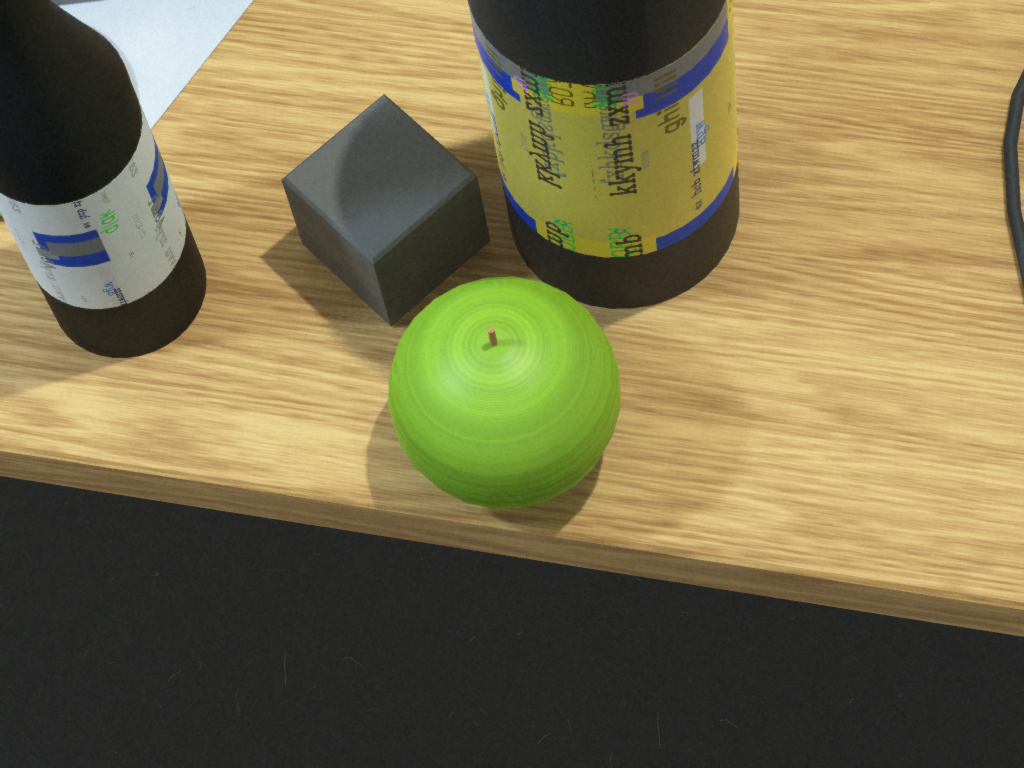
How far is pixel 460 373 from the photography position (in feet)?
3.045

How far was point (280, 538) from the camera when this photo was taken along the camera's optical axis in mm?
1777

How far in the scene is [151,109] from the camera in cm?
107.5

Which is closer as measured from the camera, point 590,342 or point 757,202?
point 590,342

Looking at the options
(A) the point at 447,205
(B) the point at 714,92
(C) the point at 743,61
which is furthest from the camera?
(C) the point at 743,61

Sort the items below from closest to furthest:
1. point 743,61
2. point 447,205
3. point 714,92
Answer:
point 714,92, point 447,205, point 743,61

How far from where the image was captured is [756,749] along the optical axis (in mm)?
1683

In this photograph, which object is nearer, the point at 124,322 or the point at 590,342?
the point at 590,342

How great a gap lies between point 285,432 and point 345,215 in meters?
0.085

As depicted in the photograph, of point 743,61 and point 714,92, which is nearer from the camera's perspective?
point 714,92

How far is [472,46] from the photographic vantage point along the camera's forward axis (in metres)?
1.075

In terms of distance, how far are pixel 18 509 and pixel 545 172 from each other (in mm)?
940

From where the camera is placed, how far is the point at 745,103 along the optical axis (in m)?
1.052

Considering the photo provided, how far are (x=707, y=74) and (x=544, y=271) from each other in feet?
0.452

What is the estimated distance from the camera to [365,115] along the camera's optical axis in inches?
39.57

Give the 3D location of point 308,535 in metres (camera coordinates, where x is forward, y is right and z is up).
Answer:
(1.776, -0.133, -0.099)

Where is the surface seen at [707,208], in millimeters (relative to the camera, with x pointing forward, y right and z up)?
(978, 70, 63)

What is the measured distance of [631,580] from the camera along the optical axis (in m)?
1.741

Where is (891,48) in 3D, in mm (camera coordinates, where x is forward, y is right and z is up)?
(1057, 147, 130)

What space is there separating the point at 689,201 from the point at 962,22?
0.167 meters

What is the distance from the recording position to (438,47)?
1077 millimetres

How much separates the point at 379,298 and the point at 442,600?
0.761m

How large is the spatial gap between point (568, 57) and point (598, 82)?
0.017m
